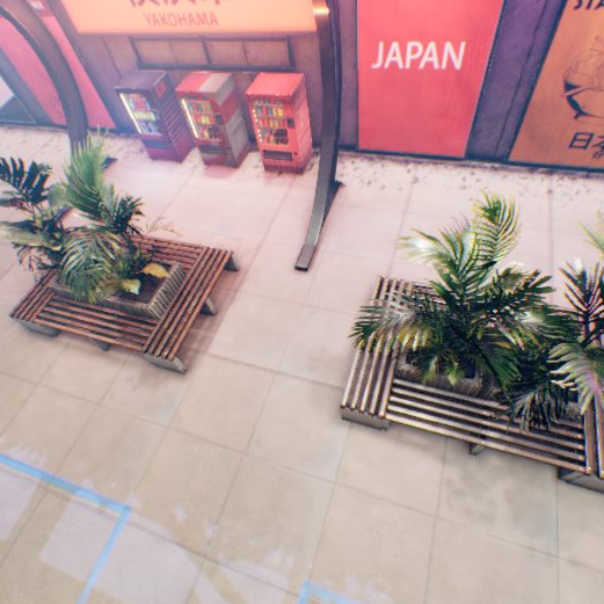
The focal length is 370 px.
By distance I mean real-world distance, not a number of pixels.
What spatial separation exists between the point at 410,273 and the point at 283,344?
9.90ft

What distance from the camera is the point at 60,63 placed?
31.2 feet

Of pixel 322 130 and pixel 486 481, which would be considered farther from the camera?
pixel 322 130

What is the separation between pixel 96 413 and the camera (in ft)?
22.1

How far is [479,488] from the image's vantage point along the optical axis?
17.3 feet

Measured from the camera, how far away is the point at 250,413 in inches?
250

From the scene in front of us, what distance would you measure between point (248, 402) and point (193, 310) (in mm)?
2069

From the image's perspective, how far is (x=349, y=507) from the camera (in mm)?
5335

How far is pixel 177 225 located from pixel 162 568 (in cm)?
725

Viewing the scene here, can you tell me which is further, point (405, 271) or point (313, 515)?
point (405, 271)

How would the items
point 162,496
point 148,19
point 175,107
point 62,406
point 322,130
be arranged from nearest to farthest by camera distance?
point 162,496 → point 62,406 → point 322,130 → point 148,19 → point 175,107

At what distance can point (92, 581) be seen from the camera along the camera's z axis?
17.1 feet

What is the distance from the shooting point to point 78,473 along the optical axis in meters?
6.14

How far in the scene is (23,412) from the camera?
273 inches

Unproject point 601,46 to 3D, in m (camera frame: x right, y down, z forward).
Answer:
(5.29, -4.49, 6.71)

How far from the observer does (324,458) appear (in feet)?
18.9

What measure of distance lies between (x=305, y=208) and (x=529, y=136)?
5159 millimetres

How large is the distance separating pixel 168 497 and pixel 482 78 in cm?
973

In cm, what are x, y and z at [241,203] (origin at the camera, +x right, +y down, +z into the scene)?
(-155, -251, 963)

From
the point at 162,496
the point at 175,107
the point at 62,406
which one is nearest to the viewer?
the point at 162,496

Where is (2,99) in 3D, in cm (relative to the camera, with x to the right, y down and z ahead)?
(-991, -669, 1261)

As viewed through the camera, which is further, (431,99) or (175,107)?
(175,107)

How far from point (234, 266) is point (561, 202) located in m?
7.33
